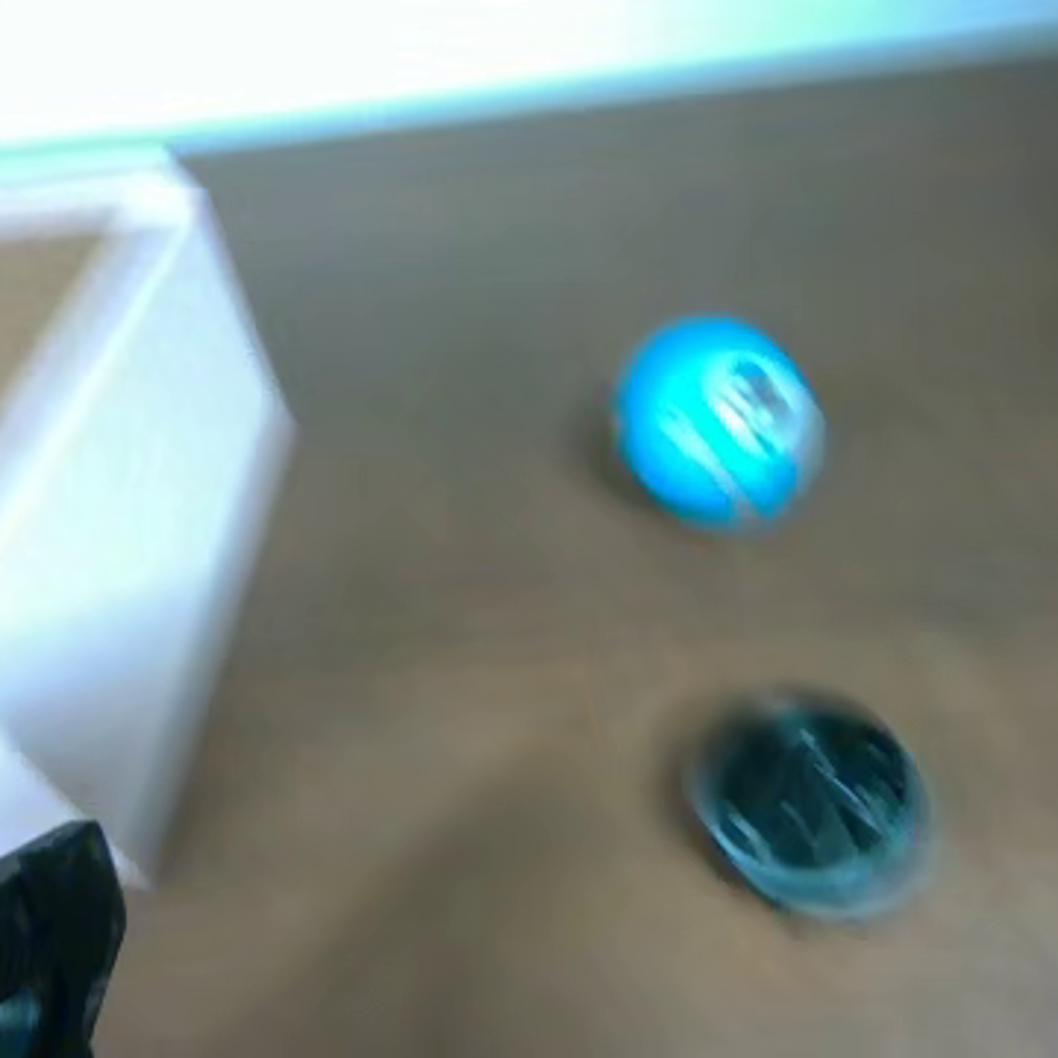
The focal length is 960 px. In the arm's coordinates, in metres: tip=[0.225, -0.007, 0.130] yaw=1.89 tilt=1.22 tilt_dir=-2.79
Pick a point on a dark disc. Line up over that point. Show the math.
Dark disc: pixel (815, 794)
Spot straight below the gripper: below the image
Gap right in the image ≈ 0.045 m
Gap up in the image ≈ 0.068 m
Image right, in the arm's axes = (cos(yaw), sin(yaw)) = (cos(1.89), sin(1.89)) = (-0.314, 0.949)
Image up, in the arm's axes = (-sin(yaw), cos(yaw)) = (-0.949, -0.314)
Move = gap right × image right + gap up × image up = 0.045 × (-0.314, 0.949) + 0.068 × (-0.949, -0.314) = (-0.079, 0.021) m
Goal = tip + move = (0.225, -0.007) + (-0.079, 0.021) = (0.146, 0.014) m
Length of the move = √((-0.079)² + 0.021²) = 0.082 m
Lined up already (within 0.02 m)? 0.082 ≥ 0.02, so no
